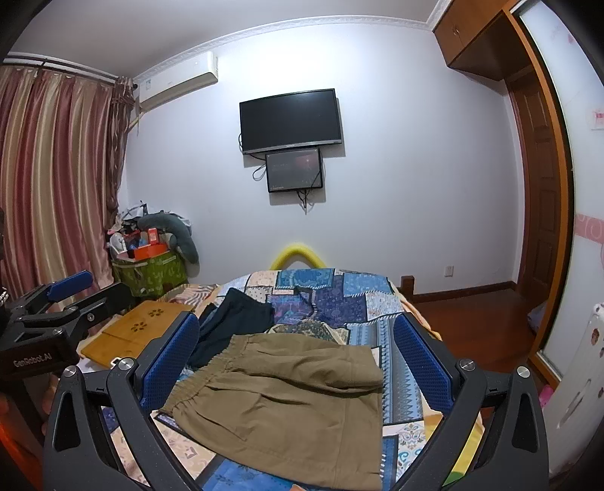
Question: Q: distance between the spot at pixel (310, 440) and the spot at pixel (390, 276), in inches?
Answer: approx. 65.7 inches

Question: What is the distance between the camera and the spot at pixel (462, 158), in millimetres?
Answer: approx. 1422 millimetres

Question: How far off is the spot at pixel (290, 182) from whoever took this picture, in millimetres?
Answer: approx. 1615 millimetres

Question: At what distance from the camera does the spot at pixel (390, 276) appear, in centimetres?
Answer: approx. 174.8 centimetres

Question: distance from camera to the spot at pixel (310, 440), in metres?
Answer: approx. 0.256 metres

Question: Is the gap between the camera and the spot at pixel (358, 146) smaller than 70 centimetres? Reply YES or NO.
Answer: NO

